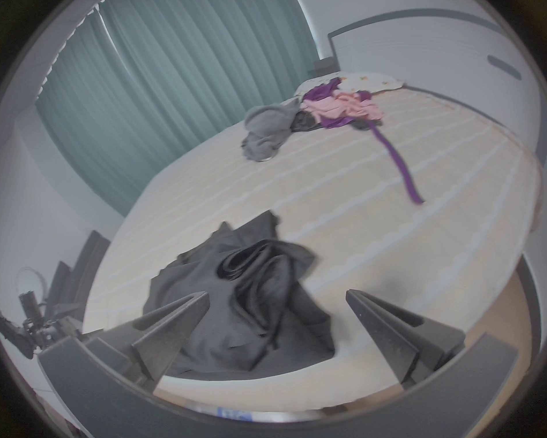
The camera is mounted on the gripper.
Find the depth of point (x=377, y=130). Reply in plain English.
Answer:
From the viewpoint of this photo, point (x=377, y=130) is 30.0 centimeters away.
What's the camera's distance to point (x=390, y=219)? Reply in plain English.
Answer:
The camera is separated from point (x=390, y=219) by 16.8 centimeters.
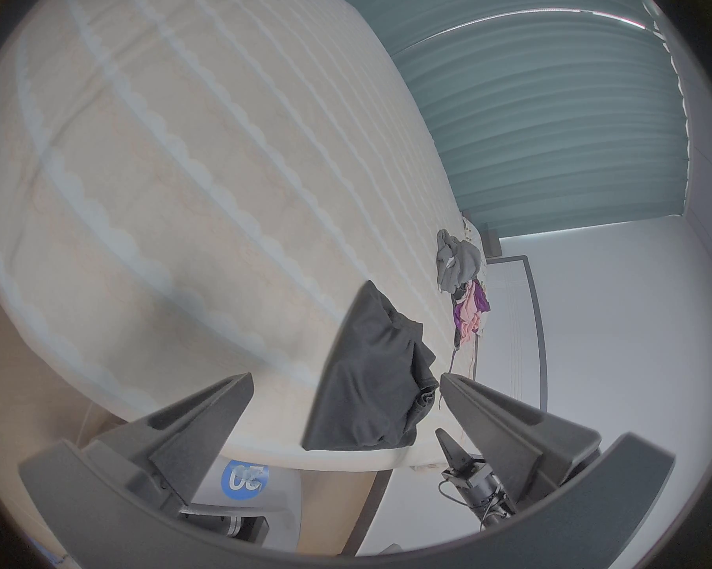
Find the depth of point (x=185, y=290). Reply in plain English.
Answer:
From the viewpoint of this photo, point (x=185, y=290) is 11.2 centimeters away.
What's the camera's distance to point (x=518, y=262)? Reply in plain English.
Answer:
The camera is separated from point (x=518, y=262) by 136.3 centimeters.
